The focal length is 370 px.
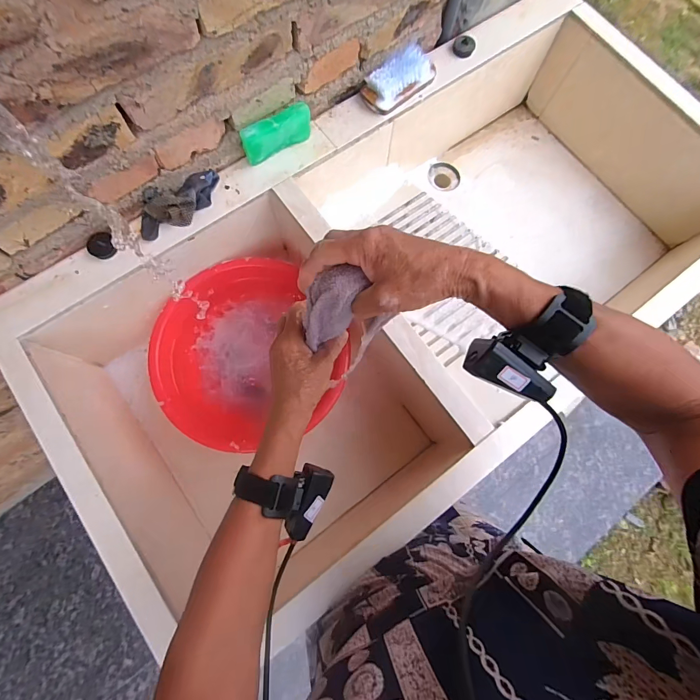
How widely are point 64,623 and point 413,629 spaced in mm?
1349

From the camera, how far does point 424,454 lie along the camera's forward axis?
64.3 centimetres

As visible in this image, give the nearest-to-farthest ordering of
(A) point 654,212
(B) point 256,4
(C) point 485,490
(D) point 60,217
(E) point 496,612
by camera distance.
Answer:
(E) point 496,612
(B) point 256,4
(D) point 60,217
(A) point 654,212
(C) point 485,490

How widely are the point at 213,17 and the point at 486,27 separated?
1.753ft

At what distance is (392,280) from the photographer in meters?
0.28

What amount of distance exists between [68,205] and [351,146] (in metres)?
0.41

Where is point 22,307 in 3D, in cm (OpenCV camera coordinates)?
(-44.8, -5.9, 50.9)

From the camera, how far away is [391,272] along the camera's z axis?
27.9 cm

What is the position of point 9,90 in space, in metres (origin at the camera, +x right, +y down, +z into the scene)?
(-0.311, -0.237, 0.341)

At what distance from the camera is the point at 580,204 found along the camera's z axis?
2.634 ft

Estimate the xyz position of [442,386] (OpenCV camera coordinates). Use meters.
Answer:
(0.125, 0.050, 0.503)

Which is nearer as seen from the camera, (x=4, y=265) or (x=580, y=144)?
(x=4, y=265)

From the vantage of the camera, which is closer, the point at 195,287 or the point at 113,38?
the point at 113,38

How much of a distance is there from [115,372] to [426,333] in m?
0.55

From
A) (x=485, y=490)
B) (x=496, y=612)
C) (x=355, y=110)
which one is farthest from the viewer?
(x=485, y=490)

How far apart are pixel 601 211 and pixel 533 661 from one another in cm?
86.5

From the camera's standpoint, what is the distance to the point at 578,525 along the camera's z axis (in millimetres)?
1237

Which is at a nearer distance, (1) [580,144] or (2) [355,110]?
(2) [355,110]

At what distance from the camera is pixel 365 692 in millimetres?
238

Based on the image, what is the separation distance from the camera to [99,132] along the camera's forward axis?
1.374 ft

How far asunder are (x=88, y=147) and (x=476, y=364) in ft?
1.59

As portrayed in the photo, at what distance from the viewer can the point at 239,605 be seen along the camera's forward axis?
290 millimetres

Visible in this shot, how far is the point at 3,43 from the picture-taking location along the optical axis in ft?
1.02
